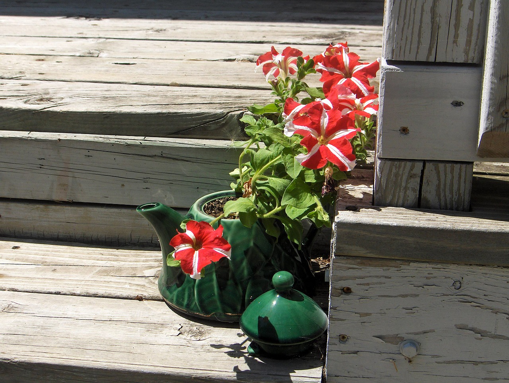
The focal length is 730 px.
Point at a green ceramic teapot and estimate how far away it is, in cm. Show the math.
Location: (226, 273)
Edge pixels: (162, 256), (312, 274)
Size in pixels = sqrt((312 - 162)^2 + (274 - 256)^2) = 151 px
Actual size: about 16.7 cm
Distance from the camera = focal length * actual size / size in pixels = 730 * 16.7 / 151 = 80.7 cm
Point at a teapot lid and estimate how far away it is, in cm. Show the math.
Location: (283, 315)
Edge pixels: (241, 317), (326, 315)
Size in pixels = sqrt((326 - 241)^2 + (317 - 315)^2) = 85 px
Actual size: about 8.7 cm
Distance from the camera = focal length * actual size / size in pixels = 730 * 8.7 / 85 = 74.7 cm
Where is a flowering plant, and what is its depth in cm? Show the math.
Location: (294, 148)
Edge pixels: (199, 277), (358, 57)
Size in pixels = sqrt((358 - 199)^2 + (277 - 57)^2) = 271 px
Actual size: about 28.7 cm
Distance from the camera = focal length * actual size / size in pixels = 730 * 28.7 / 271 = 77.3 cm
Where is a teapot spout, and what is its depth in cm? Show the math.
Location: (162, 222)
Edge pixels: (151, 203), (172, 250)
Size in pixels = sqrt((172 - 151)^2 + (250 - 203)^2) = 51 px
Actual size: about 5.7 cm
Distance from the camera = focal length * actual size / size in pixels = 730 * 5.7 / 51 = 81.6 cm
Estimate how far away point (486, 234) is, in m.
0.68
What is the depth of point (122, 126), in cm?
93.4
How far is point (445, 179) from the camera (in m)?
0.71
